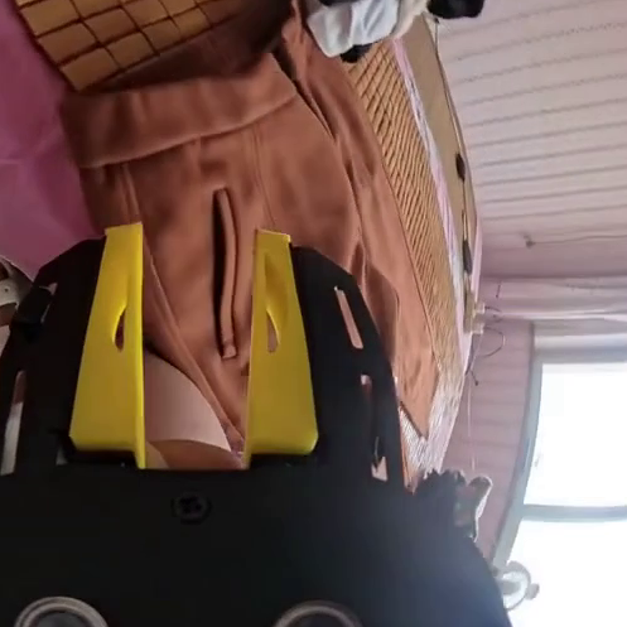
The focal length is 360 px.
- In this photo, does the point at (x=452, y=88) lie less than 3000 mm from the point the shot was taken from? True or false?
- True.
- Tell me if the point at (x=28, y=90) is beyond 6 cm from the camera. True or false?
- True.
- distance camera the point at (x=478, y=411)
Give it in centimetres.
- 219.0 cm from the camera.
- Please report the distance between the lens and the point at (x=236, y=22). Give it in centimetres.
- Roughly 26.7 cm from the viewpoint.
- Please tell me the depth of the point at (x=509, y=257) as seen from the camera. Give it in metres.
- Roughly 2.564 m.
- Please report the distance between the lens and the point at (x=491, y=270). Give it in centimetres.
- 268.2 cm.
